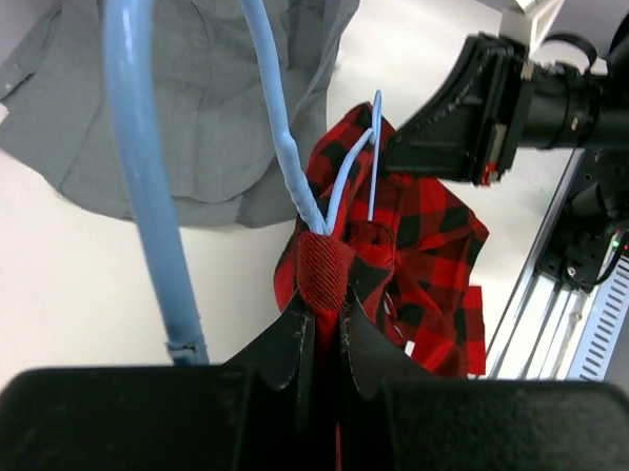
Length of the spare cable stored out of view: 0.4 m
Which is nearer to us in this shot, the point at 404,354 or the shirt near 423,231? Reply in plain English.
Going with the point at 404,354.
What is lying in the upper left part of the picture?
A piece of grey fabric
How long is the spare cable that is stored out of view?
The spare cable is 0.4 m long.
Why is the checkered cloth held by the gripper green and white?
The checkered cloth is actually red and black, not green and white.
What distance separates the point at 179,125 from the camera? Reply in plain English.
Around 53.5 centimeters.
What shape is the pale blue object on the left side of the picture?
It is a long, thin, curved tube shape that narrows to a bend.
